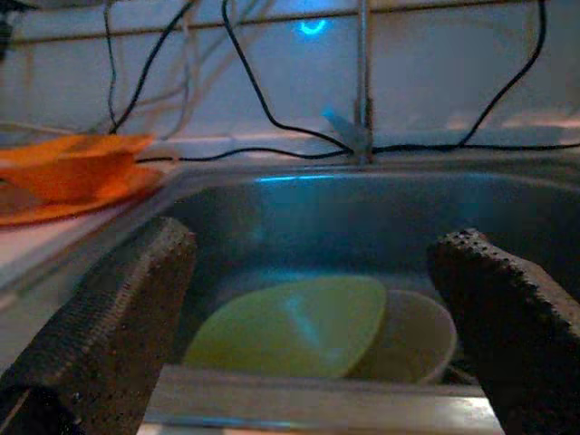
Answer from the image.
Prompt: What is the distance between the camera and the faucet located at 362,82? No need to be exact.
Response: 19 in.

Prompt: camera to the spot at pixel 348,53 longer than camera to the pale bowl located at 411,335?
Response: Yes.

Prompt: How far back from the lens is the spot at pixel 256,412? No need to be exact.
Response: 6 in.

Prompt: Quick one: depth of the spot at pixel 461,148? No need to be exact.
Response: 21 in.

Prompt: is the spot at pixel 360,141 closer than 11 in to the camera
Response: No.

Prompt: Tell me the distance from the viewpoint to the spot at pixel 269,69. No need to be exact.
Response: 21 in.

